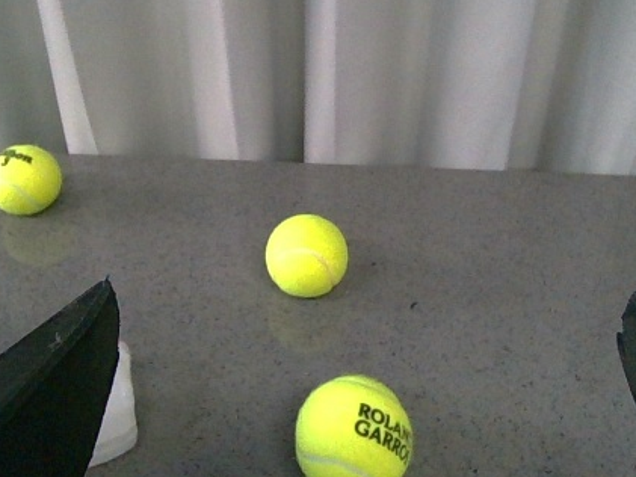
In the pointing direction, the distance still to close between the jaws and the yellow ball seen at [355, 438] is 12.5 cm.
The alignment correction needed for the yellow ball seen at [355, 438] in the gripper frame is 1.5 cm to the right and 21.1 cm down.
